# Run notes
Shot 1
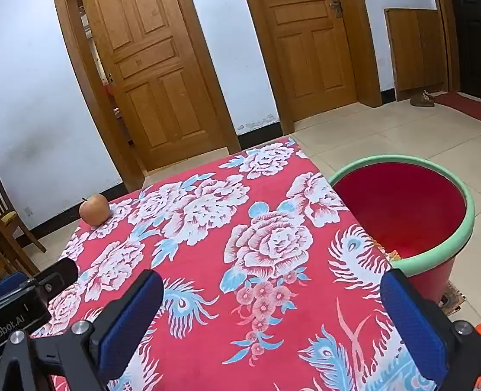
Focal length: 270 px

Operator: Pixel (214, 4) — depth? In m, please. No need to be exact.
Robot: Approximately 1.5 m.
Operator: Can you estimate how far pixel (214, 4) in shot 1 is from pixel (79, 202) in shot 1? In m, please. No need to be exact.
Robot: Approximately 1.9 m.
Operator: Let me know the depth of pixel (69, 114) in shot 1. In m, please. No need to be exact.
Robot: Approximately 1.7 m.
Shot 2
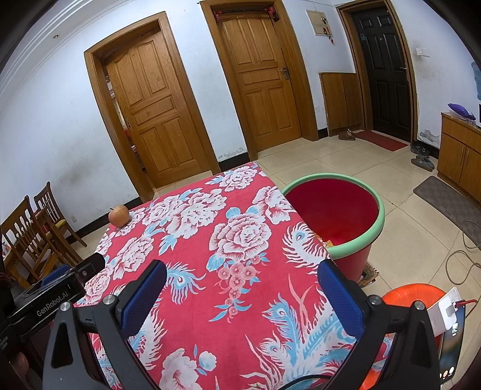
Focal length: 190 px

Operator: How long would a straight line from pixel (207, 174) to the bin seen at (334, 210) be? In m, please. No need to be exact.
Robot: Approximately 1.8 m.
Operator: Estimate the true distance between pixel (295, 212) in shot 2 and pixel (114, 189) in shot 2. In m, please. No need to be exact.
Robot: Approximately 2.1 m.
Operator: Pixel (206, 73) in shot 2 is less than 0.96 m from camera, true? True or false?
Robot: False.
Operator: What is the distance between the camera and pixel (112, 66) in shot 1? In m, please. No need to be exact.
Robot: Approximately 1.8 m.
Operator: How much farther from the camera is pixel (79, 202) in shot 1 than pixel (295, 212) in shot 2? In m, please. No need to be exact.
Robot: 1.7 m.
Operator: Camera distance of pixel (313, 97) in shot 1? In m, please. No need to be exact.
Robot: Approximately 2.2 m.
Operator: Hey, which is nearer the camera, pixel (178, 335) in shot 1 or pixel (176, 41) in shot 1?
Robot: Pixel (178, 335) in shot 1.
